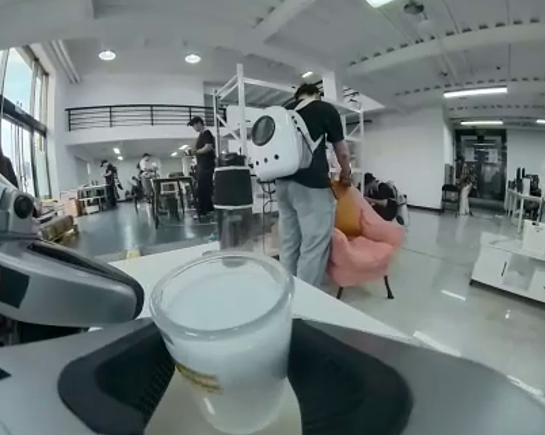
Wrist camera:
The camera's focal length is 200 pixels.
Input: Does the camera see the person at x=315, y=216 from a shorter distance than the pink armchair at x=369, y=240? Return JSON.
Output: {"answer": true}
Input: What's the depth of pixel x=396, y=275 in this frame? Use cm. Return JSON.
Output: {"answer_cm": 195.4}
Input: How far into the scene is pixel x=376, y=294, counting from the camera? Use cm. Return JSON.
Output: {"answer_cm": 166.2}
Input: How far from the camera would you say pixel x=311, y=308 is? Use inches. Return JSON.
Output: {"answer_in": 12.2}
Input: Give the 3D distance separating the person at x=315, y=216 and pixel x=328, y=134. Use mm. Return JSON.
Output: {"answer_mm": 536}
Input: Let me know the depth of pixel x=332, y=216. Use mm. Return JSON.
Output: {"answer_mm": 1297}
